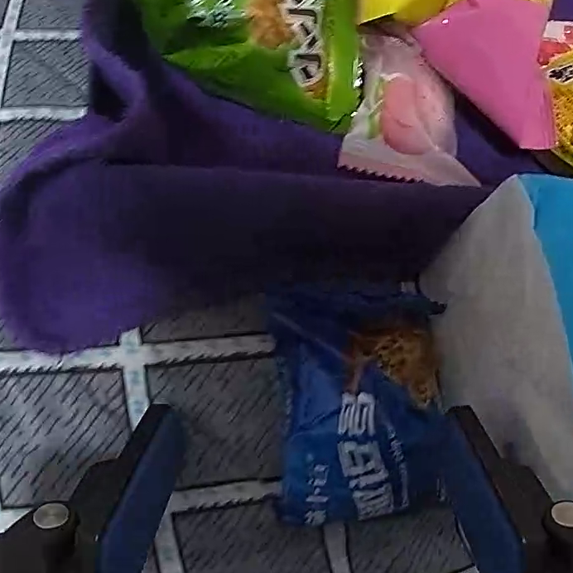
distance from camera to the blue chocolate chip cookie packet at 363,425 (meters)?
0.117 m
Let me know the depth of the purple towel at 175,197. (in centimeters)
10.5 cm
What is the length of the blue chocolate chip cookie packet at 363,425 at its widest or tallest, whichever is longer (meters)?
0.060 m
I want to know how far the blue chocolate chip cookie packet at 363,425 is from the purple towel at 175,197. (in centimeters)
6.7 cm
